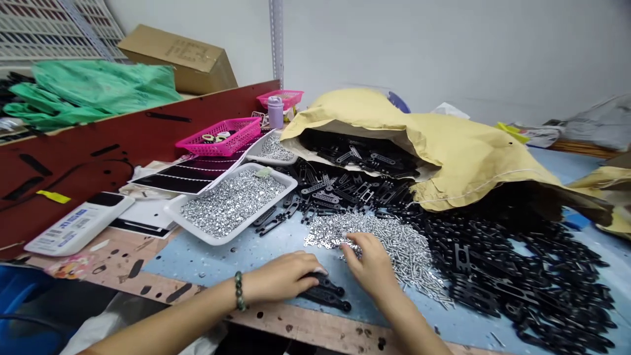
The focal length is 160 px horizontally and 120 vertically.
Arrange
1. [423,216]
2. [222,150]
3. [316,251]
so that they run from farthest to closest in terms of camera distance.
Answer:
1. [222,150]
2. [423,216]
3. [316,251]

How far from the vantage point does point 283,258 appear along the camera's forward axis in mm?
262

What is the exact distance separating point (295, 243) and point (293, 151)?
29.7cm

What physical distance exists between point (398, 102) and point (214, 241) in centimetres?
145.2

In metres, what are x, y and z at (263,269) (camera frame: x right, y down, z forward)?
(-0.070, 0.182, 0.231)

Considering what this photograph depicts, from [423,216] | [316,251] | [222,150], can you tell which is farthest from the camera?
[222,150]

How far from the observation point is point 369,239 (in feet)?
0.884

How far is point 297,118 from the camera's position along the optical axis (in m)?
0.436

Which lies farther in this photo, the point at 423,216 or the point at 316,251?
the point at 423,216

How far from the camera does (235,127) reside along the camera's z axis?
63.7 cm

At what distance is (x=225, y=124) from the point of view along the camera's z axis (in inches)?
24.04

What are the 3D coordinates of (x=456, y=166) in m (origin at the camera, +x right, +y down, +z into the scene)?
(0.406, -0.044, 0.433)

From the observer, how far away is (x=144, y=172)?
391 millimetres

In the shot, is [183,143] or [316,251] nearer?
[316,251]

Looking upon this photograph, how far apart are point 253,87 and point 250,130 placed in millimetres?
398

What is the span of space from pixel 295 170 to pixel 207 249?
31.3 centimetres

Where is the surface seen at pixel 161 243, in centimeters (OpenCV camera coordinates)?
(-30.2, 17.6, 31.3)

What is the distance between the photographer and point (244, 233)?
0.343 metres

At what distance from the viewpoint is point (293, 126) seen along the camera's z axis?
1.400 ft

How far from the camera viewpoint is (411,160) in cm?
51.5

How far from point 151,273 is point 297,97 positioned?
3.376 ft

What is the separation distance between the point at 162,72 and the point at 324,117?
2.662 feet
